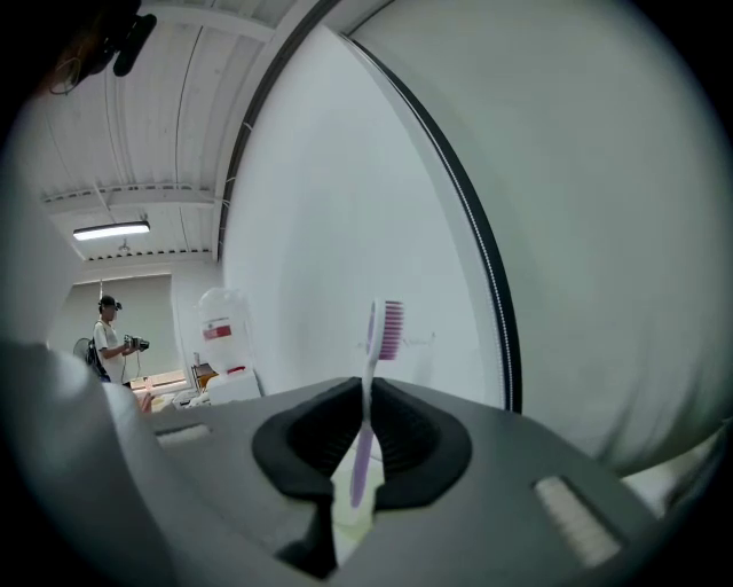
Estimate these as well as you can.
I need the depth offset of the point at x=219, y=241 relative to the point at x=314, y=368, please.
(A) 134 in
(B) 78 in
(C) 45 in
B

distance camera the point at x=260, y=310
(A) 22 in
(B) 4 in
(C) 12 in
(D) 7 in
A

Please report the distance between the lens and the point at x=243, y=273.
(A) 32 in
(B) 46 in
A

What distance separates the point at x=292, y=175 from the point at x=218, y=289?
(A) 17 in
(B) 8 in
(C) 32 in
C

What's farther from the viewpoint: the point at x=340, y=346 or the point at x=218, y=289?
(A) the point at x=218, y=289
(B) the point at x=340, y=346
A

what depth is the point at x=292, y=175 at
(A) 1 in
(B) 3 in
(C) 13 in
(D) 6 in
C

